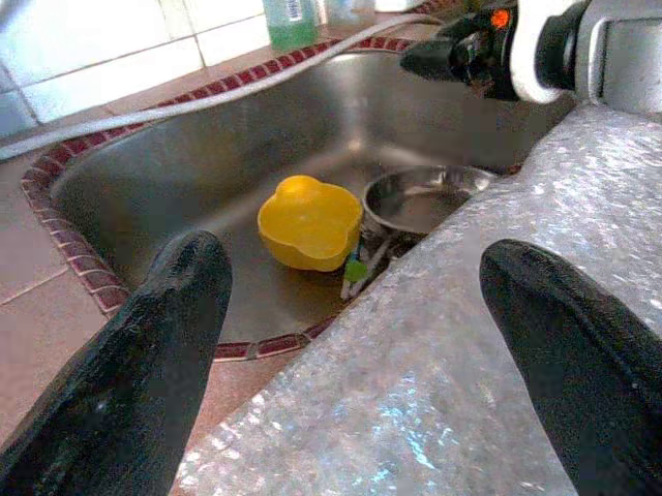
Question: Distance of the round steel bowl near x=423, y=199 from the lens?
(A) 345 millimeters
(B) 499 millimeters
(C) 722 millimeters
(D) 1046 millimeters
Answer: B

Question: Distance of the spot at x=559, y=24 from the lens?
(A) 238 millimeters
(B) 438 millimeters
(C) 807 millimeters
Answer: A

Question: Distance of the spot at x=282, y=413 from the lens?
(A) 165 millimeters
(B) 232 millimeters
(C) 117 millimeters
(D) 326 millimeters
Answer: C

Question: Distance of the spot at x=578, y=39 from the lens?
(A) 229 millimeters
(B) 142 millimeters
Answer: A

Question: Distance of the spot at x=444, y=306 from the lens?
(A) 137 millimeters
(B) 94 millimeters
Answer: A

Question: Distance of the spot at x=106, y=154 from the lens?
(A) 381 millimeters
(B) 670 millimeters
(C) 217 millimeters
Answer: A

